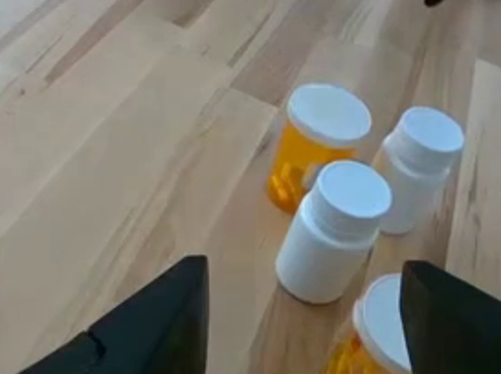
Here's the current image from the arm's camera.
[request] After a vertical flip (top swapped with bottom), which half of the image would the bottle seen at (331, 237) be in, right or left?
[reply] right
[request] Because of the white cap seen at (331, 118), which side of the frame is the safe lane, left or right?
[reply] left
[request] To crop the bottle seen at (331, 237) out of the photo while keeping the white cap seen at (331, 118), which edge should you trim from: top or bottom?
[reply] bottom
